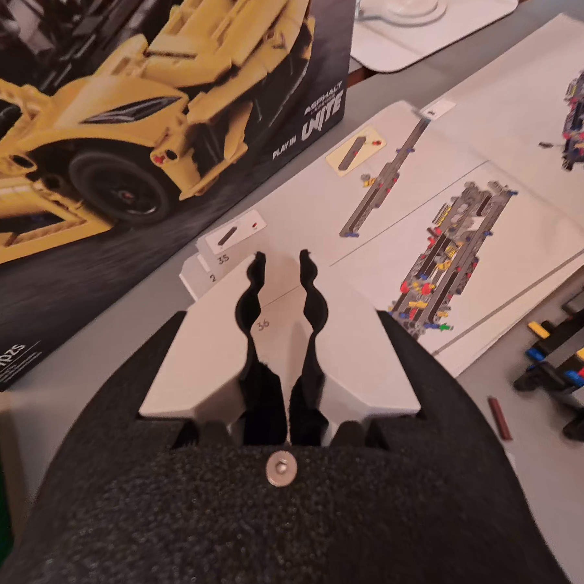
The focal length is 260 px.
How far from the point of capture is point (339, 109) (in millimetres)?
256

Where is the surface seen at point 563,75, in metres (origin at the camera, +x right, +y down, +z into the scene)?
(0.281, -0.225, 0.273)

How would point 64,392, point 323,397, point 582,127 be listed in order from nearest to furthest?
point 323,397
point 64,392
point 582,127

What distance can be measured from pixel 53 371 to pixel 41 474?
0.067 meters

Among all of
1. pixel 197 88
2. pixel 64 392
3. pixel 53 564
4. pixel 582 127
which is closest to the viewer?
pixel 53 564

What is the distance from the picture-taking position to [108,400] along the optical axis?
0.214 feet

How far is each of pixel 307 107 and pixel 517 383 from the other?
25.9 cm

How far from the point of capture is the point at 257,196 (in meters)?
0.243

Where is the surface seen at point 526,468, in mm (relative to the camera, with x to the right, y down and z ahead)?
(140, 105, 164)

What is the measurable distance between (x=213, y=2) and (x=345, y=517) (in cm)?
20.8

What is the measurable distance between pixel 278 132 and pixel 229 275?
164 mm

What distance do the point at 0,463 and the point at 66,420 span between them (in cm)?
4.7

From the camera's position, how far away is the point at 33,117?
4.31 inches

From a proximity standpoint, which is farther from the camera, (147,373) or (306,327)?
(306,327)

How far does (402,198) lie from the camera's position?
8.66 inches

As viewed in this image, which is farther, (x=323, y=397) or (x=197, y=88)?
(x=197, y=88)

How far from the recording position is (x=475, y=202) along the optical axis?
0.693 ft

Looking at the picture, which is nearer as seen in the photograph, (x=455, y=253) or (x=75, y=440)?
(x=75, y=440)

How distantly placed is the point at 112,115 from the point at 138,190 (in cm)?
4.3

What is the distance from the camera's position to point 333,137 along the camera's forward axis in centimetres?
26.6

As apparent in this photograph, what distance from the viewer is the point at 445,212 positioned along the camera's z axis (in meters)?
0.213

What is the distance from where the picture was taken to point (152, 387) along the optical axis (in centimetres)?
6.8

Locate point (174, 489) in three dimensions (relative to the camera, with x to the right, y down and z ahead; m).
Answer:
(-0.021, 0.035, 0.047)
